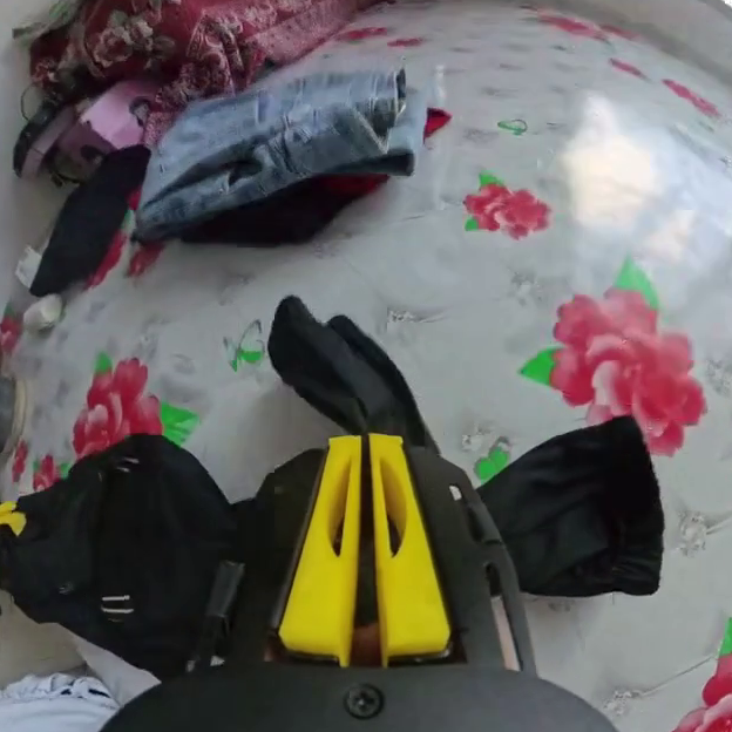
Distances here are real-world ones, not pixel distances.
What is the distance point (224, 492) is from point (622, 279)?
1.306 ft

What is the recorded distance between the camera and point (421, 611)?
0.174 feet

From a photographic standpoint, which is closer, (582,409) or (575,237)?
(582,409)

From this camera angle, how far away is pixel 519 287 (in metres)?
0.26

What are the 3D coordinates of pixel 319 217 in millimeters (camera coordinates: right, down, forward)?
(-45, -154, 328)

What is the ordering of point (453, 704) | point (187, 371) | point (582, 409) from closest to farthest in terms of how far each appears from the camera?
1. point (453, 704)
2. point (582, 409)
3. point (187, 371)

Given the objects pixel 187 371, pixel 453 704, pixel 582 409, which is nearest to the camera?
pixel 453 704

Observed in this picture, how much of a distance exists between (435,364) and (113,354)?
40.5 cm

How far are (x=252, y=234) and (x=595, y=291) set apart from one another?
1.092ft

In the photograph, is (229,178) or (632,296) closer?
(632,296)

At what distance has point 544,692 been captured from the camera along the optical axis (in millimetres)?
32

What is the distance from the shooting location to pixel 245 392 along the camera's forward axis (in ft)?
0.93

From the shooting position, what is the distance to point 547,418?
8.47 inches

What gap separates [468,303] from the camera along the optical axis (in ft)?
0.86

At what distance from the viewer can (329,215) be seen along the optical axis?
0.33 m

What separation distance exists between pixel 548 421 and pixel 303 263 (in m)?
0.26

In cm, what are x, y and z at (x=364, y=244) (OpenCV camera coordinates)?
(-0.1, -11.6, 31.1)

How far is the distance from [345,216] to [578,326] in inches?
9.50

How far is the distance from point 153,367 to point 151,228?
16.6cm

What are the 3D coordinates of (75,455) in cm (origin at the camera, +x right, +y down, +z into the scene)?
(-39.9, 9.7, 33.3)

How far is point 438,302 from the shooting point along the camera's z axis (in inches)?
10.61

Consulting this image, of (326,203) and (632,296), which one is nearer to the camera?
(632,296)

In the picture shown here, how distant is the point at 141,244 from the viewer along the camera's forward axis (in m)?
0.44
